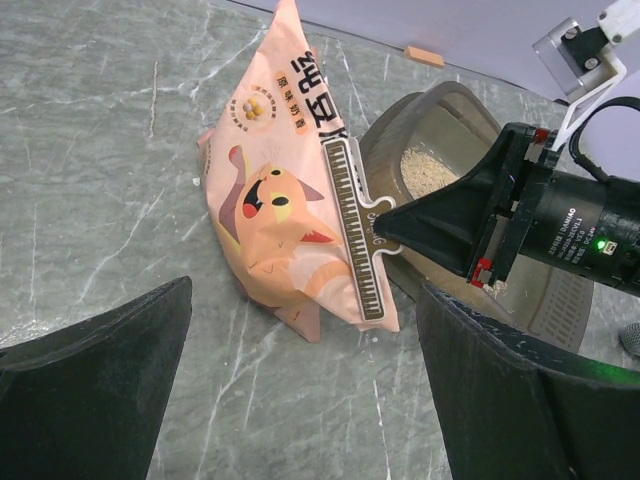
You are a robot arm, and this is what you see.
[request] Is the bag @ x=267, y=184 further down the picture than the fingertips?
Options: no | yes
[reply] no
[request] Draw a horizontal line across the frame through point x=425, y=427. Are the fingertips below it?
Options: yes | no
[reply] no
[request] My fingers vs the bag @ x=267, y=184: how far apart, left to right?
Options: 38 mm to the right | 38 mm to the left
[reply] 38 mm to the left
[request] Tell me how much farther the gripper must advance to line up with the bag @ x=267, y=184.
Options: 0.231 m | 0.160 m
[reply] 0.160 m
